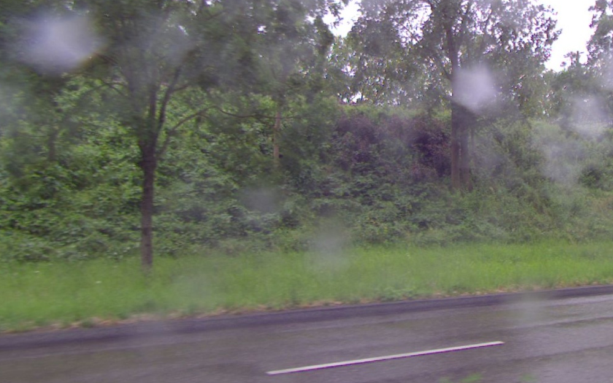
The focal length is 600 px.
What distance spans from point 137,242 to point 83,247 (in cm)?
254

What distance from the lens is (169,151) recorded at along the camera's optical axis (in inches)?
799

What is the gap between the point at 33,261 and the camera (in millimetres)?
14072

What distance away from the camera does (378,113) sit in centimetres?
2711

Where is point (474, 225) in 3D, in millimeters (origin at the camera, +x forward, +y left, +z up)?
(19801, -5662, -1097)

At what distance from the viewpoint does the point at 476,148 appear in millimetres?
22855

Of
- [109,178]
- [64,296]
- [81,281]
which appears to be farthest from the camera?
[109,178]

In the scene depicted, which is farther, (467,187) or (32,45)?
(467,187)

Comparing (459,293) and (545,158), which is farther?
(545,158)

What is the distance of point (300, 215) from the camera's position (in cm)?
1927

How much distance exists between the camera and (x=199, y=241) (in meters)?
16.4

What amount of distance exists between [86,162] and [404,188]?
33.8 feet

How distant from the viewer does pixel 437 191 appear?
71.6 feet

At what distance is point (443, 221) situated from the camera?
64.1 feet

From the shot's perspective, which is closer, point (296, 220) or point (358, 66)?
point (296, 220)

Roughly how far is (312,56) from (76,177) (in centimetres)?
898

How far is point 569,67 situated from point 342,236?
25.8 ft

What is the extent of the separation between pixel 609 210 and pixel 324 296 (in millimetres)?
18235

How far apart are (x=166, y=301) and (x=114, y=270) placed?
10.5 ft

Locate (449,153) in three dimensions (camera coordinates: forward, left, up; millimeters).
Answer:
(22841, -5529, 1412)

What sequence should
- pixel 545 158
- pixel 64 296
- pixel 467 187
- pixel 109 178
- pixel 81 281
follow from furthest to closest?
pixel 545 158
pixel 467 187
pixel 109 178
pixel 81 281
pixel 64 296

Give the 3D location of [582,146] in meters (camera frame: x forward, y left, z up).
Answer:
(28.91, -13.90, 2.21)

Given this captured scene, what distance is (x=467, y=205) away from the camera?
67.5 ft
